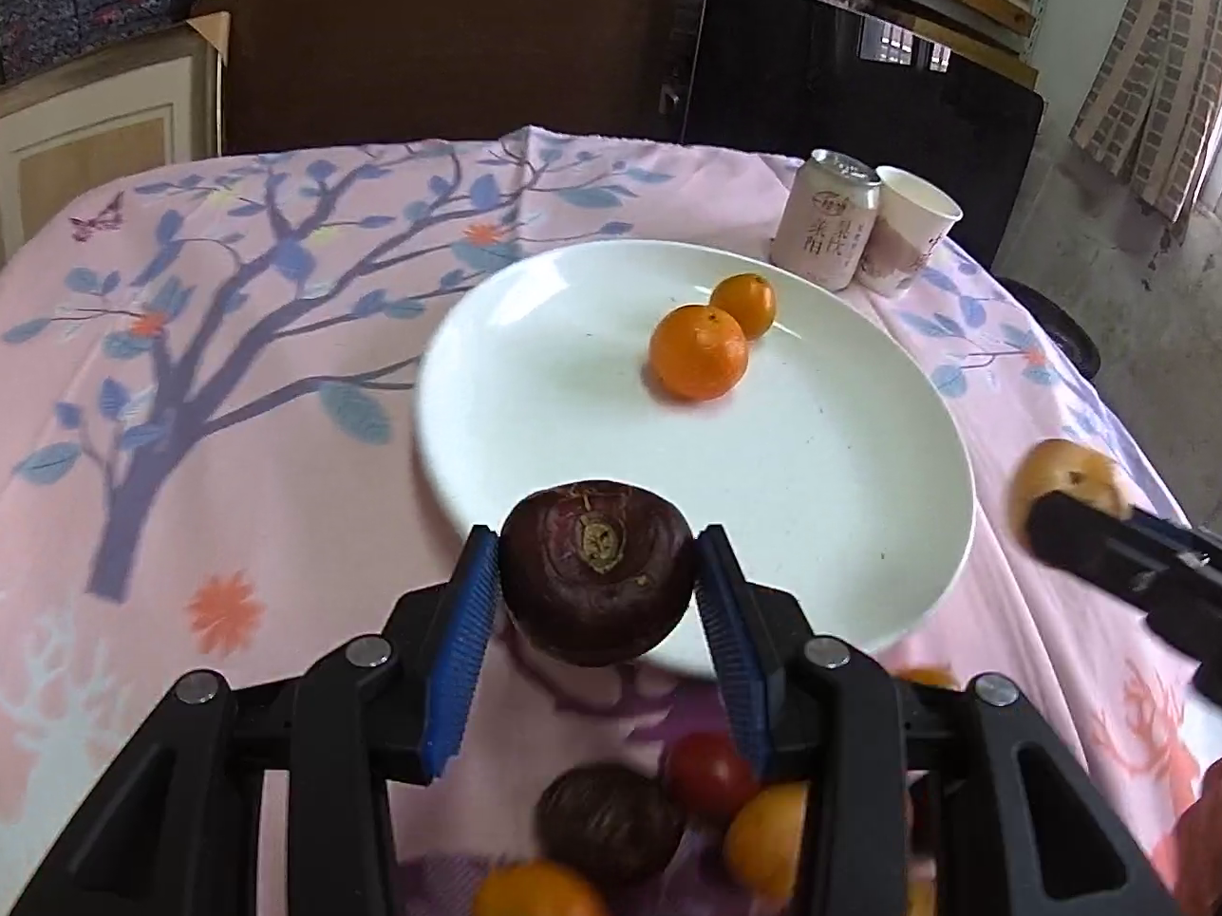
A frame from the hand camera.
Prompt: Please report the distance between the lens and the orange @ 696,358. Use millimetres.
Response: 264 millimeters.

Prompt: Planning a pinch grasp on the orange @ 696,358: how wide is it, in millimetres?
Response: 47 millimeters.

Prompt: From where the camera stands, is the dark purple round fruit @ 595,559 or the white plate closer?
Response: The dark purple round fruit.

Prompt: I'm wondering how far the dark purple round fruit @ 595,559 is from the drink can @ 833,199. Use millimetres.
Response: 334 millimeters.

